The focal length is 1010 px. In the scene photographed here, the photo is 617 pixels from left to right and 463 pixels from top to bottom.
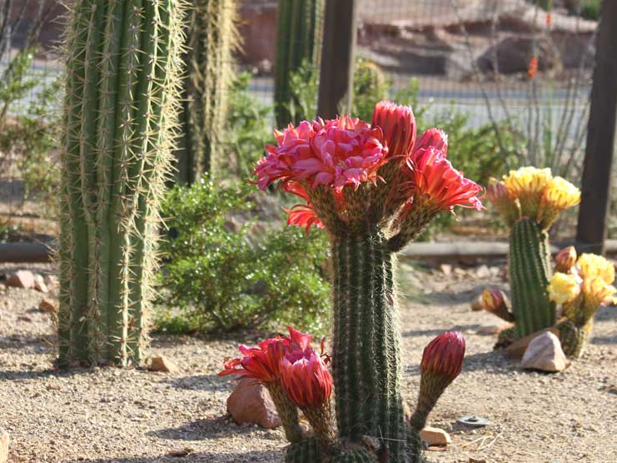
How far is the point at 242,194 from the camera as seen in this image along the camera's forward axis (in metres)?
5.01

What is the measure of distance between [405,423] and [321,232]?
2.29m

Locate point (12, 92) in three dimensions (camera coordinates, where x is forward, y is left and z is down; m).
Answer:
(6.48, 1.86, -0.87)

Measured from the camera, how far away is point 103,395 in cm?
380

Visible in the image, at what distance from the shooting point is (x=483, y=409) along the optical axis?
4.03 m

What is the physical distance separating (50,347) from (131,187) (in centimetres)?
86

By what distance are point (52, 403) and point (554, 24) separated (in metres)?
20.1

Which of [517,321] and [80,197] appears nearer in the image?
[80,197]

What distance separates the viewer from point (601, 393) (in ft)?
14.1

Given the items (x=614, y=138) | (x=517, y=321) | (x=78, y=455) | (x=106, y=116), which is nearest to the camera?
(x=78, y=455)

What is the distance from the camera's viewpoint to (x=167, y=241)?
194 inches

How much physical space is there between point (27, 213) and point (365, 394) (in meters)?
4.63

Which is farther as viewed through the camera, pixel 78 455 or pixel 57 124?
pixel 57 124

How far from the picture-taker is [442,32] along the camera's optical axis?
20.6 m

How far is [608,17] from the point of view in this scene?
6834mm

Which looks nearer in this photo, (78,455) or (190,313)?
(78,455)

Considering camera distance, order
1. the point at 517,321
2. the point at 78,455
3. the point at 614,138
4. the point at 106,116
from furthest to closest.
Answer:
the point at 614,138, the point at 517,321, the point at 106,116, the point at 78,455

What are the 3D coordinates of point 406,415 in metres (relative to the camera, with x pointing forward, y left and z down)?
(3.01, -0.29, 0.55)

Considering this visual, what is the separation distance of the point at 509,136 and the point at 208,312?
4276mm

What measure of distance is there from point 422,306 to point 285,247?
1.37 m

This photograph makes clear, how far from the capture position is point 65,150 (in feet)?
13.2

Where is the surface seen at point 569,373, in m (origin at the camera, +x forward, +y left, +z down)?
(4.60, -1.20, 0.65)

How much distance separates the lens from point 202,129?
20.4 ft
